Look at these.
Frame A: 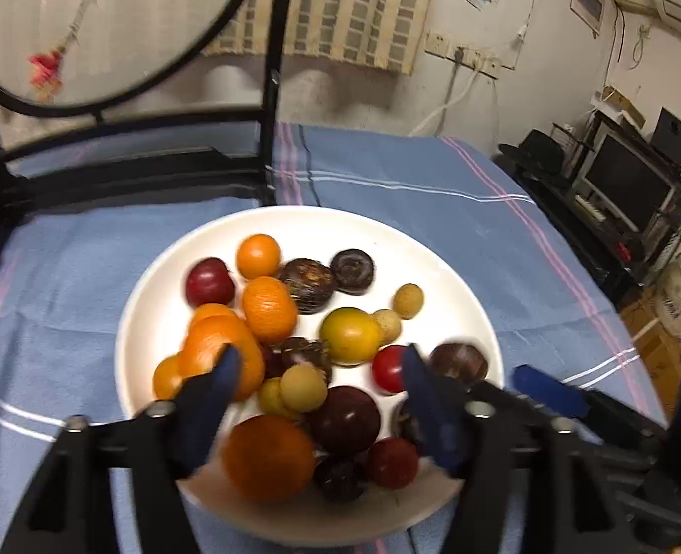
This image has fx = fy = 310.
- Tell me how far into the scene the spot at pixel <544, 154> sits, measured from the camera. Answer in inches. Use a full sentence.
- From the viewpoint of this photo, the spot at pixel <544, 154> is 34.5 inches away.
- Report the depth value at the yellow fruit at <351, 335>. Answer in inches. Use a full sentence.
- The z-distance from the camera to the yellow fruit at <351, 335> is 7.0 inches.
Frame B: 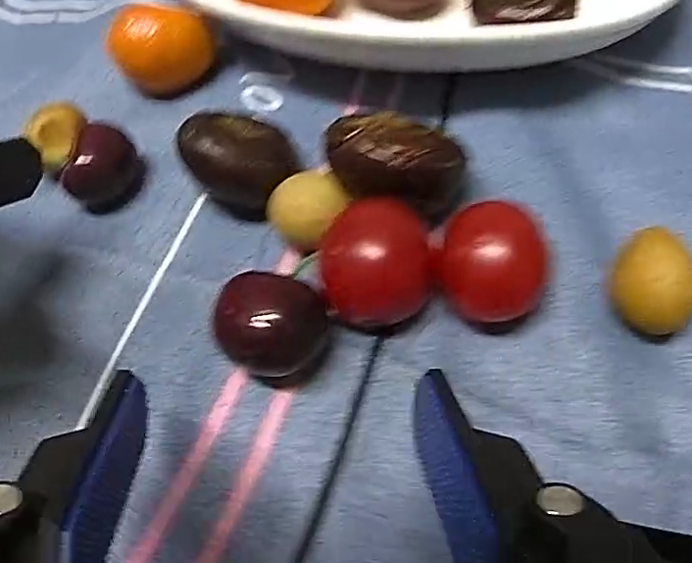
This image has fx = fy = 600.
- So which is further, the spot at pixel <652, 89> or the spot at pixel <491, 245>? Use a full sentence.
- Comparing the spot at pixel <491, 245> and the spot at pixel <652, 89>, the more distant object is the spot at pixel <652, 89>.
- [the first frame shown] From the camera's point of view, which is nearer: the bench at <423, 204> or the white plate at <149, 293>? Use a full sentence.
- For the bench at <423, 204> versus the white plate at <149, 293>, closer to the camera is the white plate.
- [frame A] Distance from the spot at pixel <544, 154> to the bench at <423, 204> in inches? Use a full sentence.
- The vector from the bench at <423, 204> to the spot at pixel <544, 154> has a length of 35.0 inches.
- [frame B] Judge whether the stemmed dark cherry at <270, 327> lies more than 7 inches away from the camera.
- No.
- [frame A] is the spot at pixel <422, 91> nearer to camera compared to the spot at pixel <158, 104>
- No.
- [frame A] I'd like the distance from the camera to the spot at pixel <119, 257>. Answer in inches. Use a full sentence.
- Seen from the camera, the spot at pixel <119, 257> lies at a depth of 8.8 inches.
